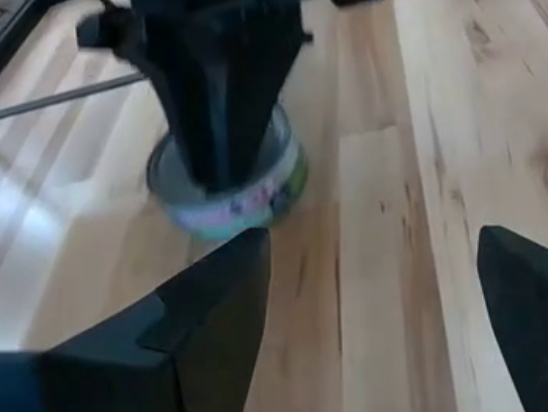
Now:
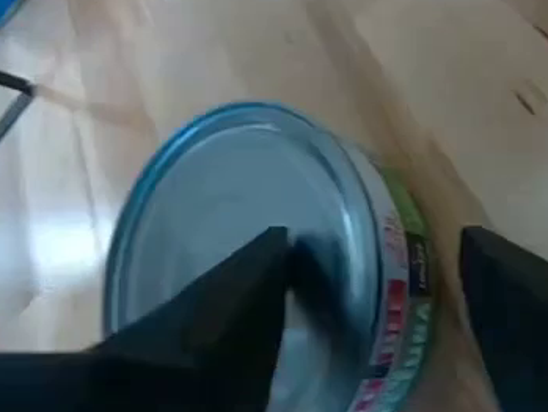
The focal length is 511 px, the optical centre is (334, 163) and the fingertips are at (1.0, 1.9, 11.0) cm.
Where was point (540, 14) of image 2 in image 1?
[410, 183]
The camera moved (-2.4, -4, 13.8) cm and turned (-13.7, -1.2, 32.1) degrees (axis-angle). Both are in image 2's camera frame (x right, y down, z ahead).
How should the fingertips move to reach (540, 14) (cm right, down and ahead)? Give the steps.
Match in image 1: (410, 183)
Lens distortion: small
Corrected for the turn = (410, 183) rotated by (13.7, 1.2, -32.1) degrees = (388, 17)
Shift in x = 388 - 540 = -152 px
Pixels from centre = 388 - 334 = 54 px
Depth = (focal length * move right - pixels from centre * move ahead) / shift = (511 * (-2.4) - 54 * 13.8) / (-152) = (-1226.4 - 745.2) / (-152) = -1971.6 / (-152) = 13.0 cm
Right of the camera = (x - centre x) * depth / focal length = (540 - 334) * 13.0 / 511 = 5.2 cm
Down from the camera = (y - centre y) * depth / focal length = (14 - 163) * 13.0 / 511 = -3.8 cm
From the fingertips = (right, down, depth) - fingertips = (5.2, -3.8, 13.0) - (1.0, 1.9, 11.0) = (4.2, -5.7, 2.0) cm
Between the fingers? no
